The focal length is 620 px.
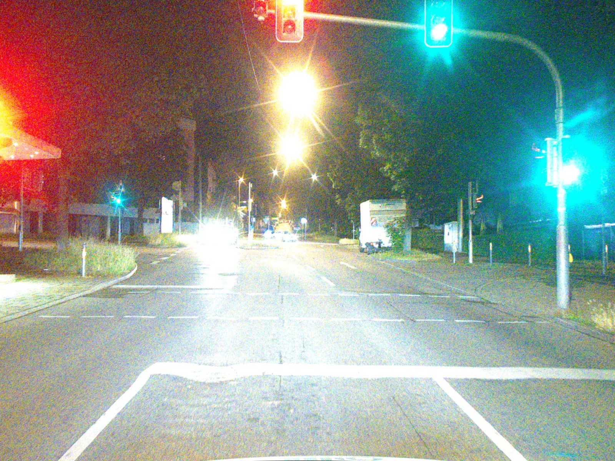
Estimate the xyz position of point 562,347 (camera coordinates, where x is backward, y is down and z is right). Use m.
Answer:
(-8.23, 1.48, 3.37)

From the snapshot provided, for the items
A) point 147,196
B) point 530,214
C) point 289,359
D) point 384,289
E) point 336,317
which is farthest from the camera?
point 147,196

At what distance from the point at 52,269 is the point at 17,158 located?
15.5ft

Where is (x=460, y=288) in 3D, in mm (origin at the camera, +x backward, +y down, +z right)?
(-16301, 1454, 4007)

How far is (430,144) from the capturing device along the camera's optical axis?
34665 mm

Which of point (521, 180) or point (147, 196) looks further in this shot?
point (147, 196)

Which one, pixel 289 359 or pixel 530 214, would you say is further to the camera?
pixel 530 214

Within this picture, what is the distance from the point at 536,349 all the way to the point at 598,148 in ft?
109

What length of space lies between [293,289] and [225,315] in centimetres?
484

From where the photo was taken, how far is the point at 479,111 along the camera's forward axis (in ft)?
95.2

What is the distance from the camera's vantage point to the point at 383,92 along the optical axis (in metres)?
31.2

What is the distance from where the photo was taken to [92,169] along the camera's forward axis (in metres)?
46.6

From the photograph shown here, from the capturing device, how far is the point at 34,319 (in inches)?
397

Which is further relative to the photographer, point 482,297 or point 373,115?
point 373,115

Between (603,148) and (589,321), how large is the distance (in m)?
30.5

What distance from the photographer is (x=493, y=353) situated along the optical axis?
7.68 metres

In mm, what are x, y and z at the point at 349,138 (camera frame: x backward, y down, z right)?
(-46229, -6515, 3147)

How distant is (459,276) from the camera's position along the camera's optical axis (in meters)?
19.6

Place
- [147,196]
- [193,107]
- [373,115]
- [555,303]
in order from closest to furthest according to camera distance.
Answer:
1. [555,303]
2. [193,107]
3. [373,115]
4. [147,196]

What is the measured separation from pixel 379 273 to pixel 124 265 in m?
8.48

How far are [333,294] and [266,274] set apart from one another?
18.0 feet

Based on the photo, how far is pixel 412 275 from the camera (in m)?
20.4

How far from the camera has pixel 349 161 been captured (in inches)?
1903
